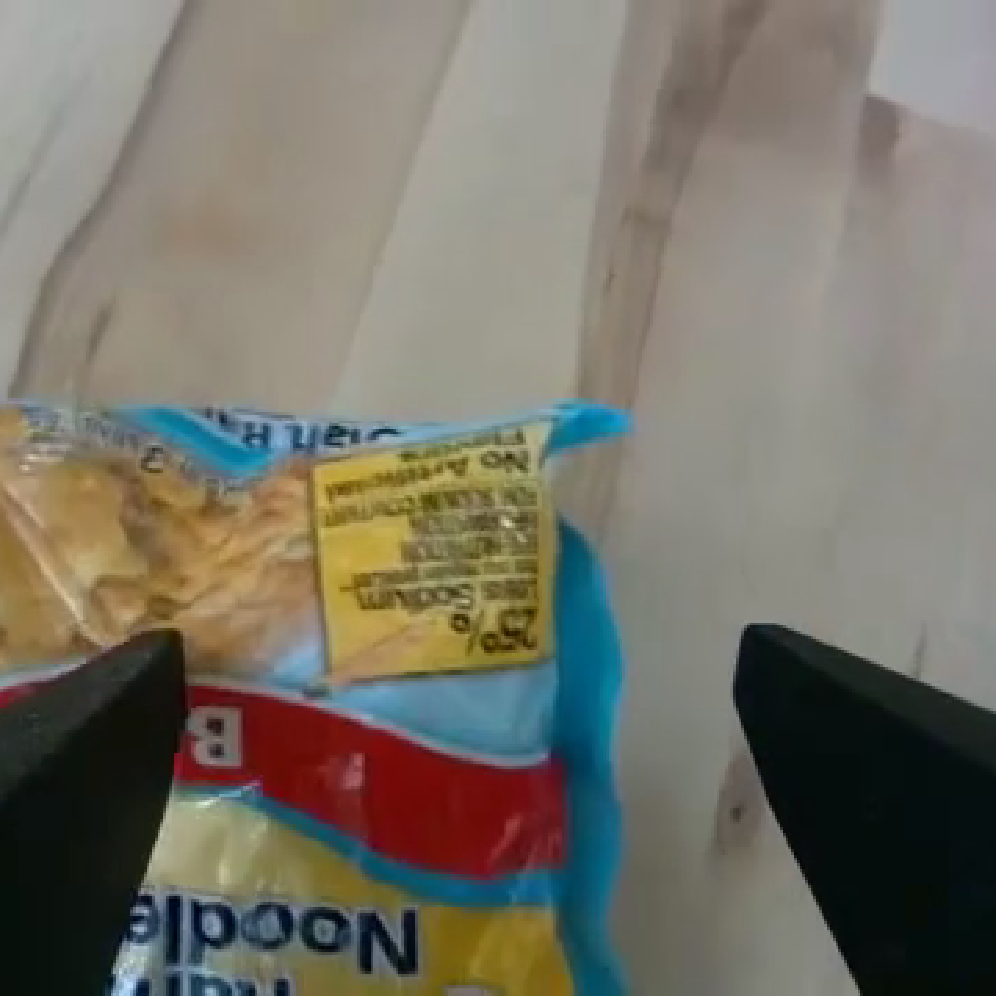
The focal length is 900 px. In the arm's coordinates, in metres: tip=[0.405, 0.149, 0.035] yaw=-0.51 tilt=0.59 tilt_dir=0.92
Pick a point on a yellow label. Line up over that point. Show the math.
Yellow label: pixel (435, 557)
Going straight down, the gripper lands at: (458, 665)
Offset right in the picture: about -0.002 m
Offset up in the picture: about 0.014 m
Picture right, in the arm's axes = (cos(yaw), sin(yaw)) = (cos(-0.51), sin(-0.51)) = (0.873, -0.488)
Picture up, in the arm's axes = (-sin(yaw), cos(yaw)) = (0.488, 0.873)
Move = offset right * picture right + offset up * picture up = -0.002 * (0.873, -0.488) + 0.014 * (0.488, 0.873) = (0.005, 0.013) m
Goal = tip + move = (0.405, 0.149) + (0.005, 0.013) = (0.410, 0.162) m
Length of the move = sqrt(0.005^2 + 0.013^2) = 0.014 m
Already lined up (within 0.02 m)? 0.014 < 0.02, so yes
